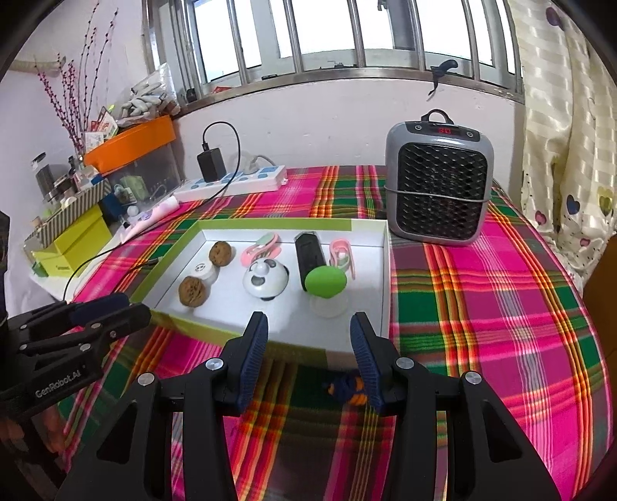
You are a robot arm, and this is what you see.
Prompt: Suppose the green mushroom-shaped toy stays put and the grey heater is blown away from it. Would the grey heater drift to the right in the photo?
A) yes
B) no
Response: A

Prompt: If a horizontal line sweeps down the photo from its top edge, which would it touch first, the blue-orange trinket or the grey heater?
A) the blue-orange trinket
B) the grey heater
Response: B

Prompt: If the picture were mirrored vertically, on which side of the green mushroom-shaped toy would the grey heater show up, right or left?
A) left
B) right
Response: B

Prompt: Dragging both straight at the camera, does the blue-orange trinket reach it after the grey heater?
A) yes
B) no
Response: B

